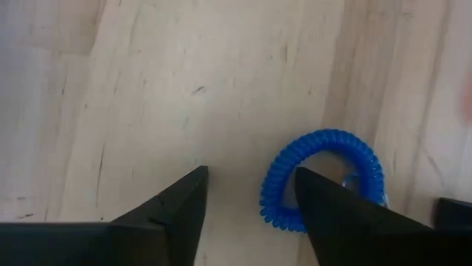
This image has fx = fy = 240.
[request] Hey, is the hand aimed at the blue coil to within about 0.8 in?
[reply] no
